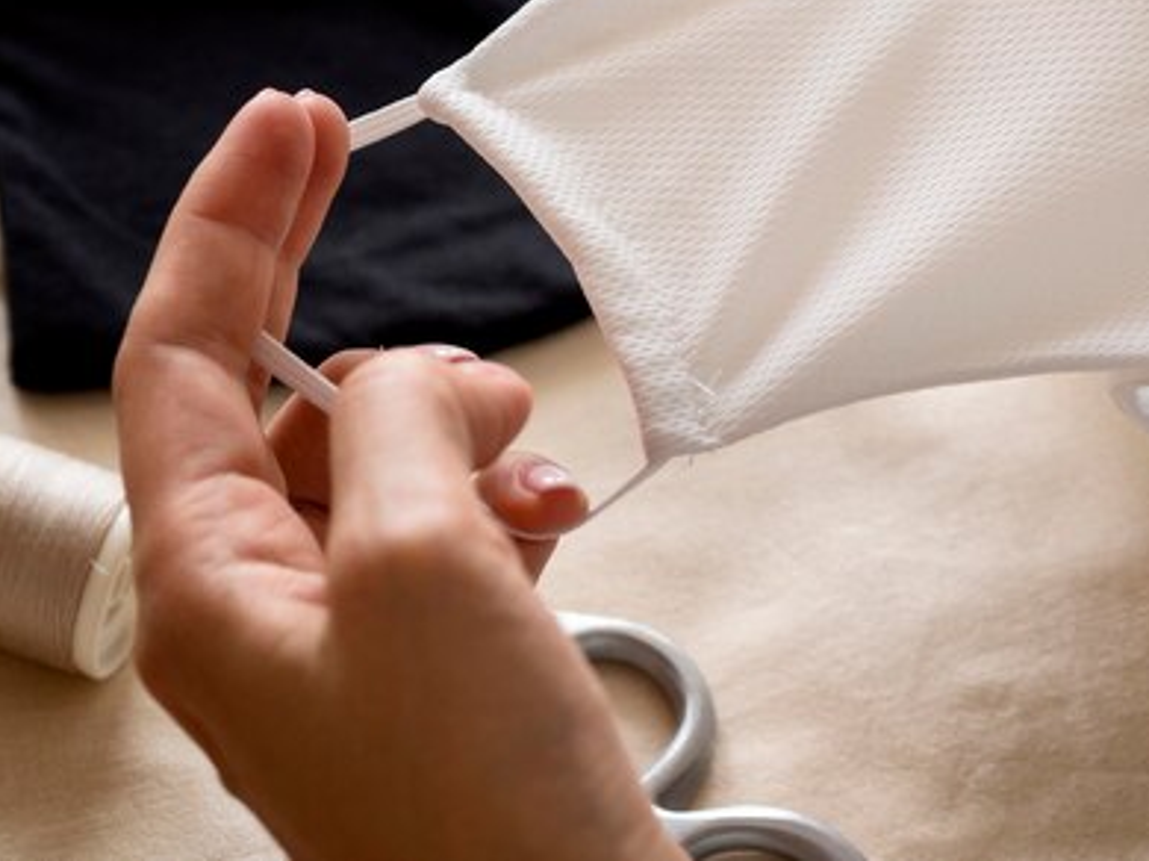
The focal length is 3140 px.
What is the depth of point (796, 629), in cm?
47.0
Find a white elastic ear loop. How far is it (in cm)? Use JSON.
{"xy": [322, 384], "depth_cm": 41.8}
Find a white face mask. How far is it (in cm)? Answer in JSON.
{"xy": [914, 119], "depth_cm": 44.7}
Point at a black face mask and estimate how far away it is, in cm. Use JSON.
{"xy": [204, 42], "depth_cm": 55.9}
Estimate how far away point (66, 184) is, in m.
0.527
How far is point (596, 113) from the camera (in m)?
0.437
